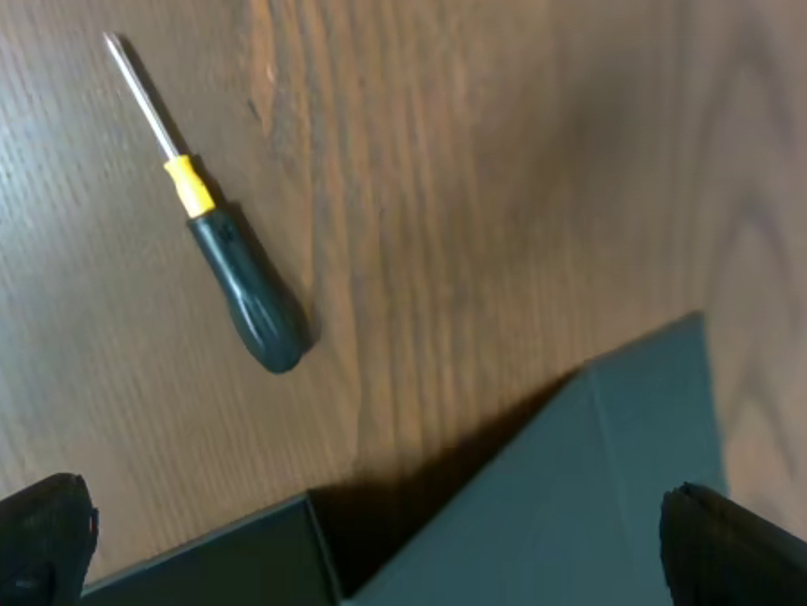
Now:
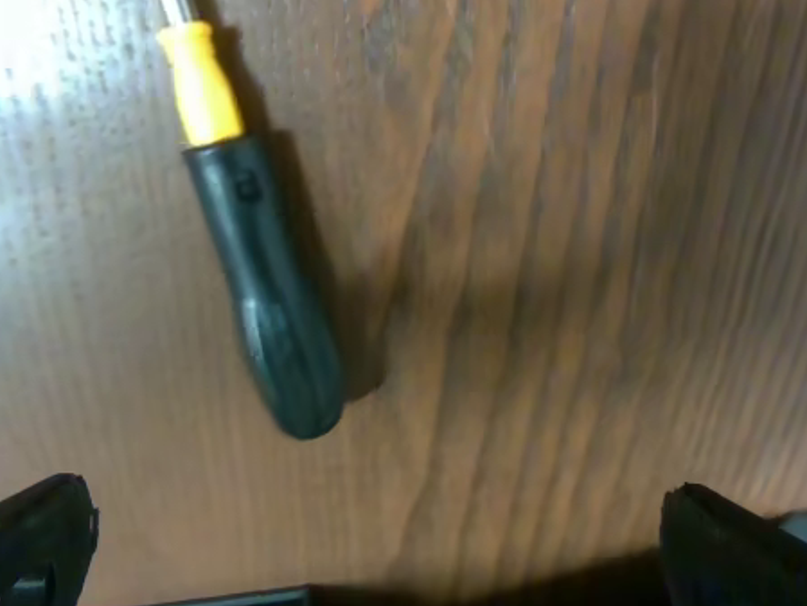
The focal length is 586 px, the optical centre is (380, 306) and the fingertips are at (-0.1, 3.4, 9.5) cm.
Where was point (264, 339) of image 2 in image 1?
[250, 312]
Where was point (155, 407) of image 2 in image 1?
[186, 382]
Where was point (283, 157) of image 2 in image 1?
[237, 215]
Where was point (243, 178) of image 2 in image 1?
[221, 229]
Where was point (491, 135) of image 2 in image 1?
[343, 178]
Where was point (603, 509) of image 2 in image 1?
[474, 387]
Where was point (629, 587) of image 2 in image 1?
[509, 438]
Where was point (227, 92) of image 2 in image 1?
[203, 187]
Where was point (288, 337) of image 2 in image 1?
[262, 309]
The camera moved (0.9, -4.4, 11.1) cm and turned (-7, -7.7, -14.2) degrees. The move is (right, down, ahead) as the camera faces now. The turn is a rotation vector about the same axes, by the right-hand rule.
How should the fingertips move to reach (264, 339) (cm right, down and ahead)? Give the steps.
Same point in image 1: (250, 312)
Lens distortion: small
Without the rotation = (250, 312) rotated by (7, 7.7, 14.2) degrees = (340, 219)
Parallax in y = 219 - 339 = -120 px
Pixels from centre = 219 - 306 = -87 px
Depth = (focal length × move down - pixels from centre × move ahead) / parallax = (586 × (-4.4) - (-87) × 11.1) / (-120) = (-2578.4 - (-965.7)) / (-120) = -1612.7 / (-120) = 13.4 cm
Right of the camera = (x - centre x) × depth / focal length = (264 - 380) × 13.4 / 586 = -2.7 cm
Down from the camera = (y - centre y) × depth / focal length = (339 - 306) × 13.4 / 586 = 0.8 cm
From the fingertips = (right, down, depth) - fingertips = (-2.7, 0.8, 13.4) - (-0.1, 3.4, 9.5) = (-2.6, -2.6, 3.9) cm
Between the fingers? no
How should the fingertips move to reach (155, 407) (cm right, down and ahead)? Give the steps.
Same point in image 1: (186, 382)
Lens distortion: small
Without the rotation = (186, 382) rotated by (7, 7.7, 14.2) degrees = (267, 271)
Parallax in y = 271 - 407 = -136 px
Pixels from centre = 271 - 306 = -35 px
Depth = (focal length × move down - pixels from centre × move ahead) / parallax = (586 × (-4.4) - (-35) × 11.1) / (-136) = (-2578.4 - (-388.5)) / (-136) = -2189.9 / (-136) = 16.1 cm
Right of the camera = (x - centre x) × depth / focal length = (155 - 380) × 16.1 / 586 = -6.2 cm
Down from the camera = (y - centre y) × depth / focal length = (407 - 306) × 16.1 / 586 = 2.8 cm
From the fingertips = (right, down, depth) - fingertips = (-6.2, 2.8, 16.1) - (-0.1, 3.4, 9.5) = (-6.1, -0.6, 6.6) cm
Between the fingers? no
